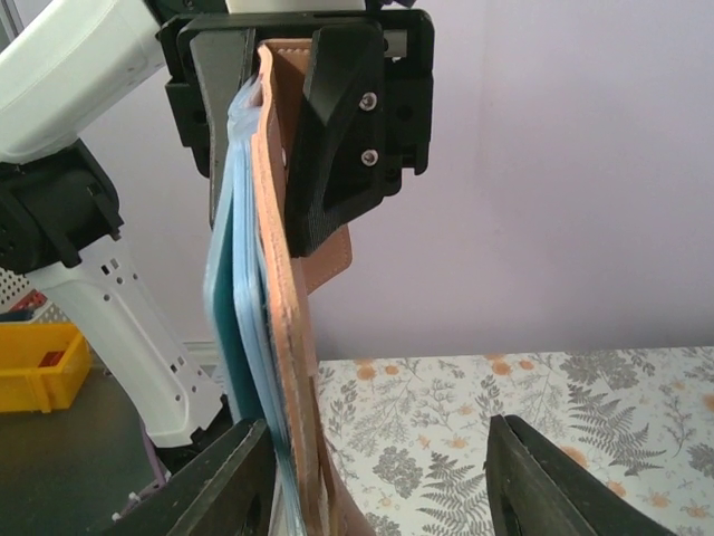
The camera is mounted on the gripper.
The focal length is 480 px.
[request] Give the depth of point x=511, y=22 relative to the camera. Roughly is fine.
[reply] Looking through the camera, point x=511, y=22 is about 56 centimeters away.
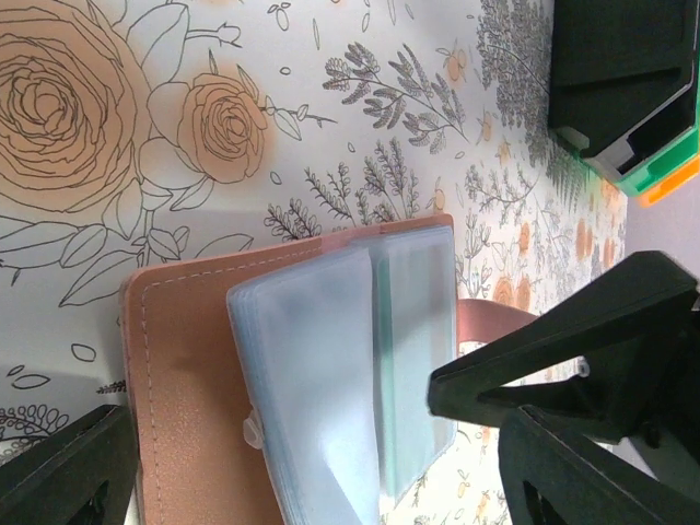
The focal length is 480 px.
[request] Give the depth of point x=493, y=138 relative to the camera. Roughly is fine.
[reply] Looking through the camera, point x=493, y=138 is about 26 centimeters away.
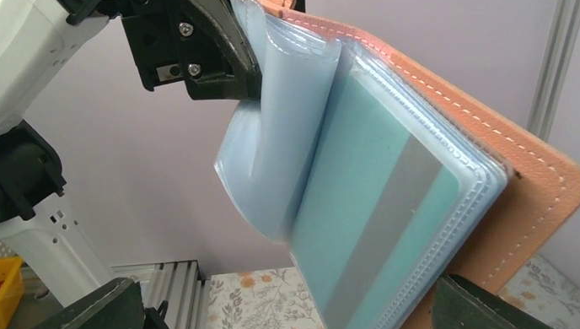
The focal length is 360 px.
[request] Give the depth of point x=497, y=242 relative to the camera. Roughly is fine.
[reply] Looking through the camera, point x=497, y=242 is about 9 centimeters away.
